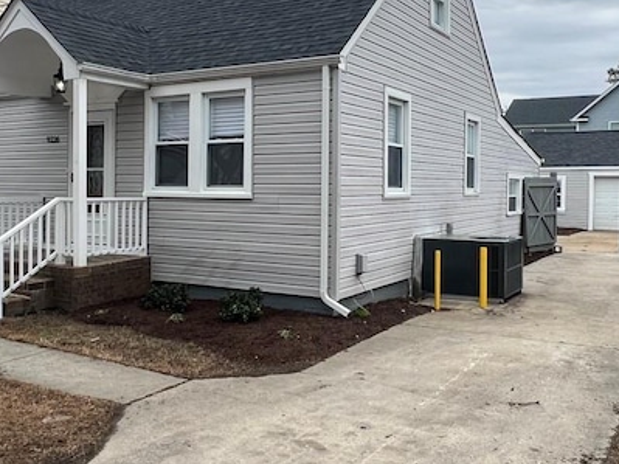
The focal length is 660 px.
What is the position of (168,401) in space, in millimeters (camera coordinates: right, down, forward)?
(-1160, 1384, 5520)

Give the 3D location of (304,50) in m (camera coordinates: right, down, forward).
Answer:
(-0.06, -2.38, 8.57)

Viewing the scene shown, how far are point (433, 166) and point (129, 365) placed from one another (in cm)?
681

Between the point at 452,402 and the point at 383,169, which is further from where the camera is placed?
the point at 383,169

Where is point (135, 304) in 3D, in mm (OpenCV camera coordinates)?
(-2418, 1008, 9281)

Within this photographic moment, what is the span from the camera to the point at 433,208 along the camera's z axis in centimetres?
1165

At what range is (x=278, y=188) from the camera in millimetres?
8872

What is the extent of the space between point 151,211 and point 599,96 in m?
40.6

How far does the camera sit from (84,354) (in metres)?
6.97

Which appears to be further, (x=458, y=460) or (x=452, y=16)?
(x=452, y=16)

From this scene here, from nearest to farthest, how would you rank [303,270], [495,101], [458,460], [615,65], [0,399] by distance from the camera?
[458,460], [0,399], [303,270], [495,101], [615,65]

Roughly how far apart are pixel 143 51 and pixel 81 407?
640 cm

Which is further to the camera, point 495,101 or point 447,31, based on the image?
point 495,101

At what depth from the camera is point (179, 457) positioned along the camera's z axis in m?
4.37

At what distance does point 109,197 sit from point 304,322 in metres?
3.96

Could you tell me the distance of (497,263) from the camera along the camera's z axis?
10012 millimetres

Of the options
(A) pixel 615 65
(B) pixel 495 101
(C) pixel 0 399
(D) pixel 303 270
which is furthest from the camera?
(A) pixel 615 65

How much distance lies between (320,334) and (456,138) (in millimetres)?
6345

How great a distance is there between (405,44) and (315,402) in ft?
21.8

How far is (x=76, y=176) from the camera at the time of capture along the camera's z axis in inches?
349

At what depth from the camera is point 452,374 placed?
20.7 feet

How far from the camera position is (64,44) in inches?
346

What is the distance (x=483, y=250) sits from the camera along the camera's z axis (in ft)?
32.7
